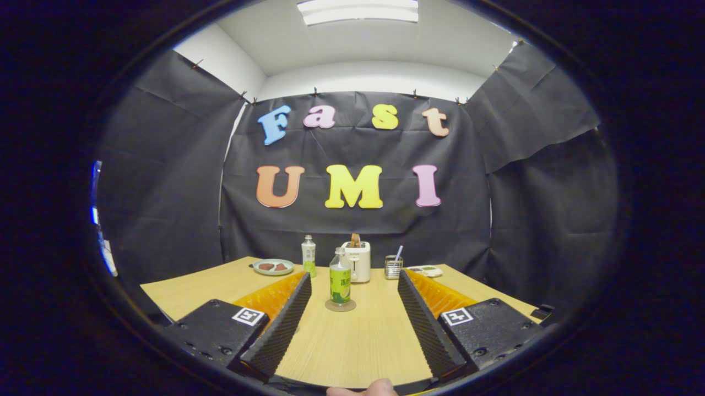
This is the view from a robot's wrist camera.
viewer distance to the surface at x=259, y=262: 74.6 centimetres
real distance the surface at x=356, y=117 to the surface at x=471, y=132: 84.8 centimetres
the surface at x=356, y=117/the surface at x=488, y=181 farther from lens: the surface at x=356, y=117
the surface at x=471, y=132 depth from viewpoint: 98.5 centimetres
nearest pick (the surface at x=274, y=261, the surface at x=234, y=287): the surface at x=234, y=287
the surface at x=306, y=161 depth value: 106.3 centimetres
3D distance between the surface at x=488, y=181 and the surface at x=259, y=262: 143.8 centimetres
